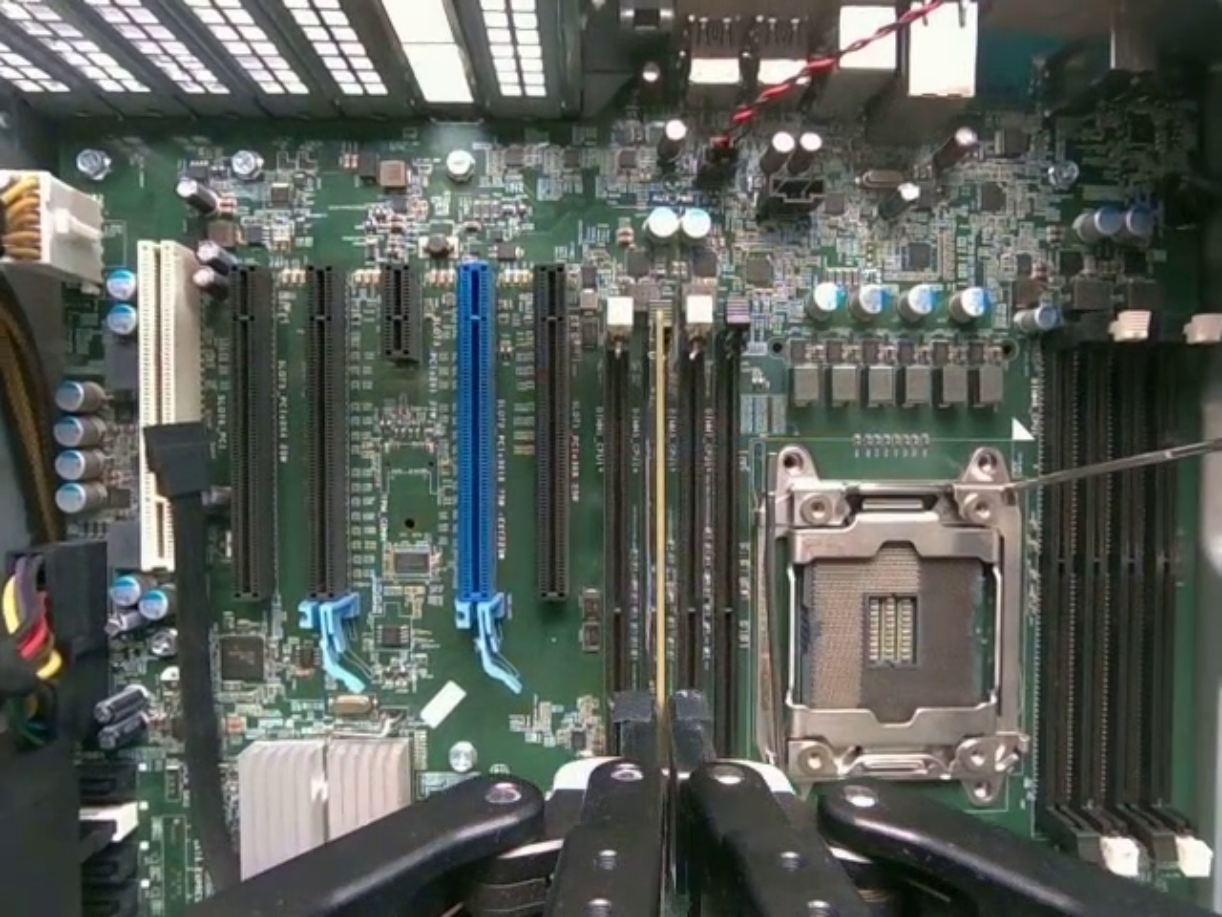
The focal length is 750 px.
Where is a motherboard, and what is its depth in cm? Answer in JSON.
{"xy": [583, 411], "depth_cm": 21.1}
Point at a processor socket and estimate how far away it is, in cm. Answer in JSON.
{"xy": [902, 572], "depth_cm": 21.1}
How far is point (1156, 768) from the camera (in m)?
0.213
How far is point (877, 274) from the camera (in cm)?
21.2
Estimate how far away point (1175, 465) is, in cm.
21.5
